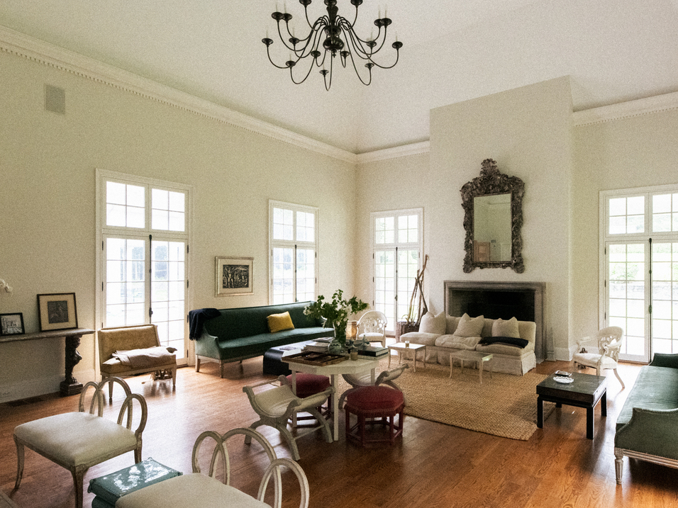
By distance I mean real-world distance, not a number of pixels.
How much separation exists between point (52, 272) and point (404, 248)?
6.41 meters

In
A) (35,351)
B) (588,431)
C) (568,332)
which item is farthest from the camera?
(568,332)

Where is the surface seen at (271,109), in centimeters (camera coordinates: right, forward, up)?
(-123, 873, 271)

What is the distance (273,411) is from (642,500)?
2.91m

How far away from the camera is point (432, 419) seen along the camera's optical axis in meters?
4.59

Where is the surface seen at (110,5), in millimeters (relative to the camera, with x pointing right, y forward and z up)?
(-2952, 6336, 3238)

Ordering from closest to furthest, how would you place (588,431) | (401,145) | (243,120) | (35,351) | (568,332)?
1. (588,431)
2. (35,351)
3. (568,332)
4. (243,120)
5. (401,145)

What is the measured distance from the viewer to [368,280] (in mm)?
10346

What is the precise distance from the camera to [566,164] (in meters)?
7.08

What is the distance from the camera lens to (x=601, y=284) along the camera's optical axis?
23.4 ft

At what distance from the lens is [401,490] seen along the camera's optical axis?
312cm

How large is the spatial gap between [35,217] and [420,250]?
6658 mm

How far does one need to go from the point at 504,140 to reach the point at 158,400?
22.5 ft

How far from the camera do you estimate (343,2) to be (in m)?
7.64

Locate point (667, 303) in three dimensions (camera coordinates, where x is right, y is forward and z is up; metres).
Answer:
(5.26, 6.54, -0.79)

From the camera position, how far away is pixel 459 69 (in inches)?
329

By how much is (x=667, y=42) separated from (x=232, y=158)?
23.7 ft

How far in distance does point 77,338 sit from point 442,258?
601 centimetres

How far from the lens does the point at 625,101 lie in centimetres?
703

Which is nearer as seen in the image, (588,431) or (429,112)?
(588,431)

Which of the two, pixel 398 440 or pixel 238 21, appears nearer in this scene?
pixel 398 440

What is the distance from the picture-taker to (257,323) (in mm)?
7704

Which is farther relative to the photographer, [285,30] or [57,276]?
[285,30]
